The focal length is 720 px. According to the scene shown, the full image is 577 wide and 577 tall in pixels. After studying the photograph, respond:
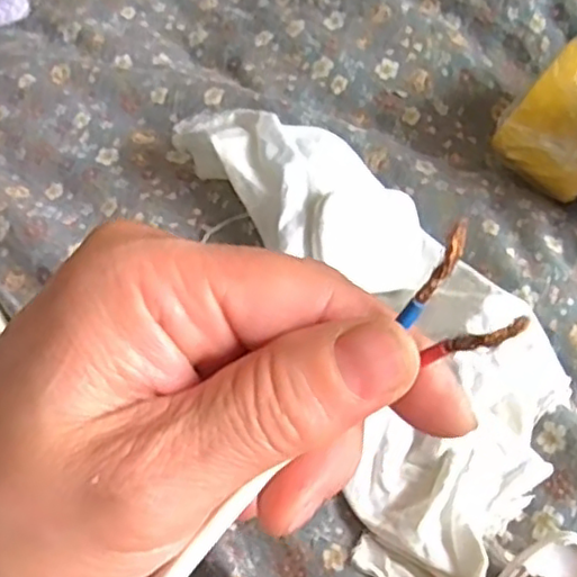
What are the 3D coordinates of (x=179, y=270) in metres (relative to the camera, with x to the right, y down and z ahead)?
(-0.021, -0.003, 0.140)

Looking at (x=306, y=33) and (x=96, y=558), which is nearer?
(x=96, y=558)

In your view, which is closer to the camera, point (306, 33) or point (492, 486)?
point (492, 486)

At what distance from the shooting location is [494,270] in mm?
323

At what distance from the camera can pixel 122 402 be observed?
137 mm

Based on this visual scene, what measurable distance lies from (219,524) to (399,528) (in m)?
0.124

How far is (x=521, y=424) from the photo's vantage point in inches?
10.99

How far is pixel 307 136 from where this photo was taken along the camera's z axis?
34.1cm

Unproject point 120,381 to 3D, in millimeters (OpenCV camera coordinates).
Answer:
(-31, 18, 137)

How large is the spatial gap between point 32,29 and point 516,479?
0.393 metres

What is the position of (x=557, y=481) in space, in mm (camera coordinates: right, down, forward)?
(106, 76, 269)

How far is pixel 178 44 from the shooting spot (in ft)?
1.479

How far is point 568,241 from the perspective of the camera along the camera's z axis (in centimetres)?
33.2

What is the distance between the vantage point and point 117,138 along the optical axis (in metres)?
0.398

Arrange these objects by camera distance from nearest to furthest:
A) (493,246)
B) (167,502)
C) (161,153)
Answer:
(167,502) < (493,246) < (161,153)

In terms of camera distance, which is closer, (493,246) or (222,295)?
(222,295)

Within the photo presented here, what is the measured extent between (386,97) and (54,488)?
0.309 m

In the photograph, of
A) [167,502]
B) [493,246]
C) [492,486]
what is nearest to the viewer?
[167,502]

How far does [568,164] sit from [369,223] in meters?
0.094

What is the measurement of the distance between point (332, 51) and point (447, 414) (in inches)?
12.04

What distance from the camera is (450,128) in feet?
1.263

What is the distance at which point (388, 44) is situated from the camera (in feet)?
1.324

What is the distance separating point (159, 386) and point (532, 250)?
23.4cm
